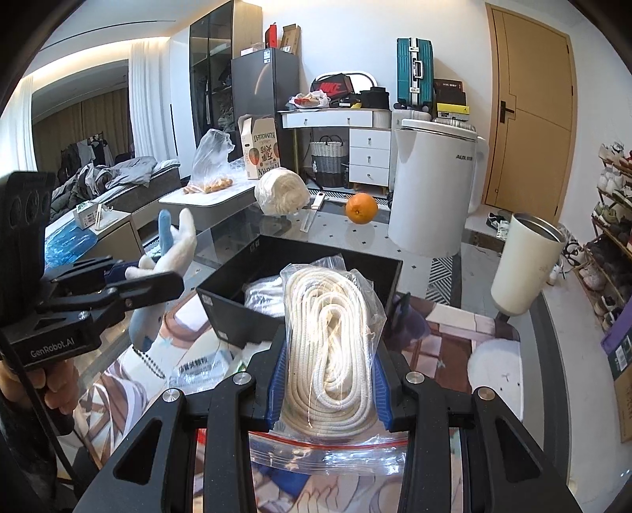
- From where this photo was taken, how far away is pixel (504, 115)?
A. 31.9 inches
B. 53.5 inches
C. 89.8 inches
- B.
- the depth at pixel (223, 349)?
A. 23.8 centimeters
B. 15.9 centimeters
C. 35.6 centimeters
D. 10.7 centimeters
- A.
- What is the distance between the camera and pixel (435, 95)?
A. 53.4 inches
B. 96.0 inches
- A.
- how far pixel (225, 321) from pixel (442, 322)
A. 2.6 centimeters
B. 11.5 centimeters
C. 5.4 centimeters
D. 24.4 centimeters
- D.
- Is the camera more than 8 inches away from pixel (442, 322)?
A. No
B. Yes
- B.
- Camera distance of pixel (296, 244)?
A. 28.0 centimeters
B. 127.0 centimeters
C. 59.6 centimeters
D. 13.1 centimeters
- A.
